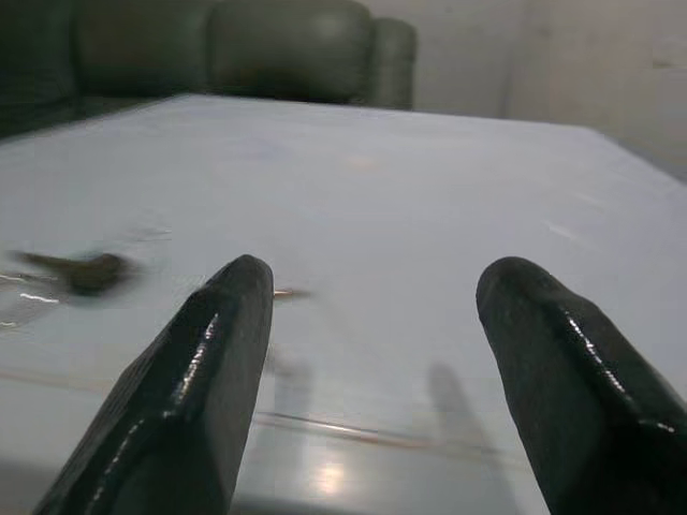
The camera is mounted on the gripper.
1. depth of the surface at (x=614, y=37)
about 88.8 centimetres
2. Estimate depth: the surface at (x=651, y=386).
about 5.8 centimetres
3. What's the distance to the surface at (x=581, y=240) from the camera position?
about 33.7 centimetres
